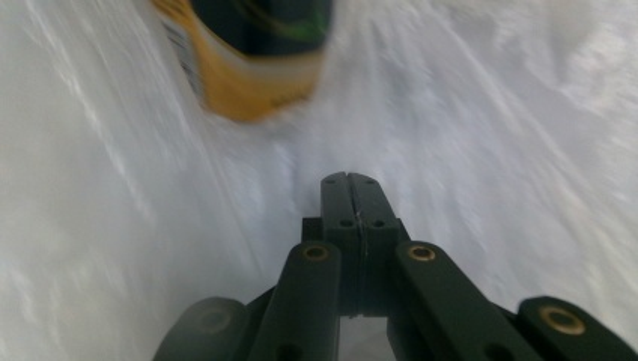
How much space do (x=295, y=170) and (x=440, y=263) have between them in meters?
0.070

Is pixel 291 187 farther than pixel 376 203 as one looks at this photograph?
Yes

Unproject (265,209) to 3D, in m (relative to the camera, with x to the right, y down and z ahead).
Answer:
(-0.019, 0.010, 0.117)

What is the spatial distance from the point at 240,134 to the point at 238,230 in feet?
0.119

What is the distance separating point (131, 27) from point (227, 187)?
0.076m

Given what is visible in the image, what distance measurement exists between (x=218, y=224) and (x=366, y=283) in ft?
0.188

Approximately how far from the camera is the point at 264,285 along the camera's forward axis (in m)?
0.105

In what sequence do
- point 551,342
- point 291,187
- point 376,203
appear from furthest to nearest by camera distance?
point 291,187 > point 376,203 > point 551,342

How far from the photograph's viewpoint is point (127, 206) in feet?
0.354

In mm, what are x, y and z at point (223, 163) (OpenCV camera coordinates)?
(-35, -7, 121)

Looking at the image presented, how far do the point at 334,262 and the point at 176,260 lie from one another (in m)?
0.063

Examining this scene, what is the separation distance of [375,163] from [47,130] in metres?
0.116

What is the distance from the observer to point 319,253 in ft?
0.239

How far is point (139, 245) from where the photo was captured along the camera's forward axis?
10.5 cm

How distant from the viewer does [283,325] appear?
0.052 m

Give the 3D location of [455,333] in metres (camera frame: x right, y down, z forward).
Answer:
(0.021, 0.023, 0.049)

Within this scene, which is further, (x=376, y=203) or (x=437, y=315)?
(x=376, y=203)

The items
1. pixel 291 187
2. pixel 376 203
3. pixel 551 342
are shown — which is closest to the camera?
pixel 551 342

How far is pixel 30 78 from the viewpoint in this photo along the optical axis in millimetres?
114

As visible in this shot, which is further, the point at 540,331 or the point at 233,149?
the point at 233,149

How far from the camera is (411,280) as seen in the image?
62mm

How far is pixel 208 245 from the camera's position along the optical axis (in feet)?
0.357

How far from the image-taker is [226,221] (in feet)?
0.371
